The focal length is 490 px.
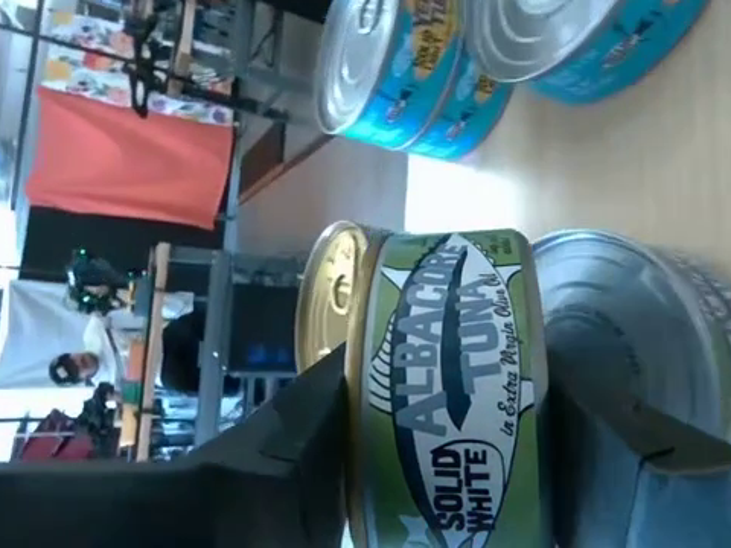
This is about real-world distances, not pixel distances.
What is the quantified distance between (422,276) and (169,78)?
3.712 m

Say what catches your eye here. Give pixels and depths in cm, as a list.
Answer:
- green-labelled albacore tuna tin (433, 387): 7.8 cm
- silver-lidded tin (661, 343): 11.3 cm

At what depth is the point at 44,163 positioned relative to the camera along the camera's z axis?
4057 mm

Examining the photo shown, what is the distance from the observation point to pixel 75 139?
13.423ft

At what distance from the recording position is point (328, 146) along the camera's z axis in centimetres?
287.4

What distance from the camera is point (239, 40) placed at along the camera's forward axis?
3.201 metres

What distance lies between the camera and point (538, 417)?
0.249ft

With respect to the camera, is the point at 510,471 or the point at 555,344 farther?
the point at 555,344

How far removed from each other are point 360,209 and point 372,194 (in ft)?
0.432

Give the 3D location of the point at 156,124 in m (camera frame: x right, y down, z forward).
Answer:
(-1.731, -1.245, 4.210)

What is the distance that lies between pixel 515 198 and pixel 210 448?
17.8 centimetres

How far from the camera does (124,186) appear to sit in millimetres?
4214

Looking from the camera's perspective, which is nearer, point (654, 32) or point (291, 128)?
point (654, 32)

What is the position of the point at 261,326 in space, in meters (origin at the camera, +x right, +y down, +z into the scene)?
(-0.535, 0.272, 2.593)

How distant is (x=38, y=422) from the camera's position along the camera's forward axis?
3.580 meters

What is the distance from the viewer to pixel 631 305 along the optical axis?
12.1 centimetres

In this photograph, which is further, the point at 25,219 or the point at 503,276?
the point at 25,219

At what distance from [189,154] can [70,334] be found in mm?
1705
